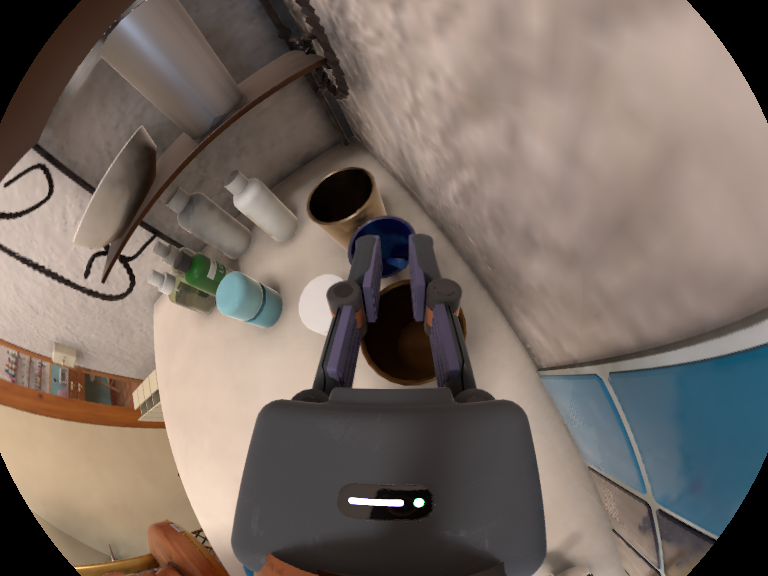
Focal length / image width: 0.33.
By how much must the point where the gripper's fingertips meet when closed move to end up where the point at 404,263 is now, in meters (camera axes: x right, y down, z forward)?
(0.006, -0.003, 0.006)

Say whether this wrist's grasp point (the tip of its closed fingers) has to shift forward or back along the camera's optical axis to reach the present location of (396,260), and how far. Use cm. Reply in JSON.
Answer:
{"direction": "forward", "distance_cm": 2.0}

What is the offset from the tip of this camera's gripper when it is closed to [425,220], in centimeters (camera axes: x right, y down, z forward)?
(3.7, -5.9, 11.7)

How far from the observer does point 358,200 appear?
9.92 inches

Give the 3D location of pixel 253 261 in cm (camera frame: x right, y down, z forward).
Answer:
(-17.5, -3.6, 30.6)

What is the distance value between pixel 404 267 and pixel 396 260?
0.015m

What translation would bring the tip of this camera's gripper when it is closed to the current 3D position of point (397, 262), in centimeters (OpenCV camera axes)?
(0.2, -0.3, 0.8)

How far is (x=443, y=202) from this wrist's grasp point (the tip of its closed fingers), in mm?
91

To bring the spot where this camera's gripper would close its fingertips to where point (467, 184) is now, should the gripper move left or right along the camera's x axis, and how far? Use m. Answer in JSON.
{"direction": "right", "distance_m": 0.043}

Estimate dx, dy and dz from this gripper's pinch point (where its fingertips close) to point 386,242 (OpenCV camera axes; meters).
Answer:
(-0.004, -0.029, 0.085)

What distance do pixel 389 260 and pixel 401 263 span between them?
0.209 ft

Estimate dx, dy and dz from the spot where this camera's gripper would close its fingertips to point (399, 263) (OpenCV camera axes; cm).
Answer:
(0.3, -0.3, 0.6)

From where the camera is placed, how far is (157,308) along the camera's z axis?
36.5 centimetres

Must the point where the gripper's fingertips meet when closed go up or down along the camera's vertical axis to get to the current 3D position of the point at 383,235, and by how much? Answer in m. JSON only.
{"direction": "up", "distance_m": 0.033}

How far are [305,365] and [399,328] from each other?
0.105 metres

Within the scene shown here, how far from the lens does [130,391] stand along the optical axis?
1552 millimetres

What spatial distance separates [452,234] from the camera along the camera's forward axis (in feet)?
0.729

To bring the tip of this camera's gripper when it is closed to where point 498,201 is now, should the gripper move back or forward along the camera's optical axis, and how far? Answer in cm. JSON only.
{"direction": "back", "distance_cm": 2.2}

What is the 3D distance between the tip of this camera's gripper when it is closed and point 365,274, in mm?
27

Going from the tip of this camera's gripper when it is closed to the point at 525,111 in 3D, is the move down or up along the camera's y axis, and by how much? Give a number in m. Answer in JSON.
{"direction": "up", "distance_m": 0.046}
